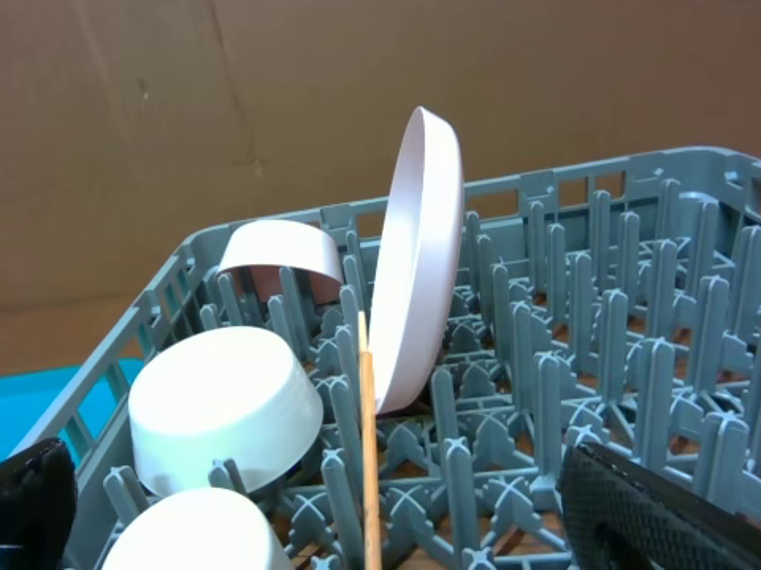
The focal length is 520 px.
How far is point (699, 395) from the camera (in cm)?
30.5
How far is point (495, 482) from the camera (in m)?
0.269
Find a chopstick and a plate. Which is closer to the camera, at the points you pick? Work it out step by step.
Chopstick: at (368, 444), depth ≈ 26.8 cm
Plate: at (419, 252), depth ≈ 22.6 cm
Comparison: 22.6 < 26.8
Closer to the camera: plate
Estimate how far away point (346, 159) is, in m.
0.583
